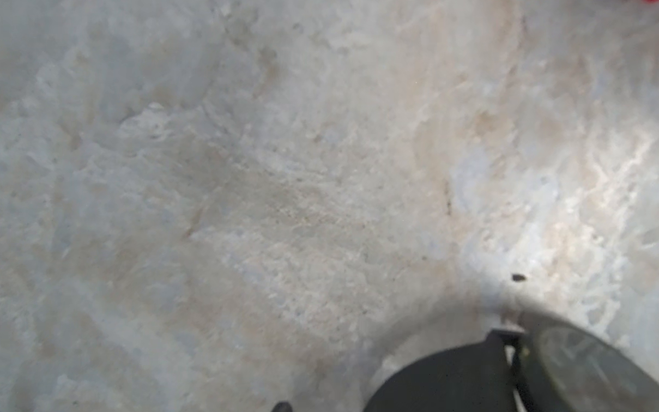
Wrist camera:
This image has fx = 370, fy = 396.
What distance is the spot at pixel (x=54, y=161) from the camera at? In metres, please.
Close to 0.102 metres.

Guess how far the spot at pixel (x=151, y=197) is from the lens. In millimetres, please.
I'd estimate 98 millimetres.

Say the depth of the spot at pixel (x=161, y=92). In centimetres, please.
Depth: 9.2 centimetres.

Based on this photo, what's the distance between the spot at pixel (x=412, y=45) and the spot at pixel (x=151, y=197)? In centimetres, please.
Approximately 7.3 centimetres.

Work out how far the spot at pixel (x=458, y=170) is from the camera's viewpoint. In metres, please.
The depth is 0.081 metres.

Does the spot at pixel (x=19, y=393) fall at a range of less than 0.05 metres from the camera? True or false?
False.

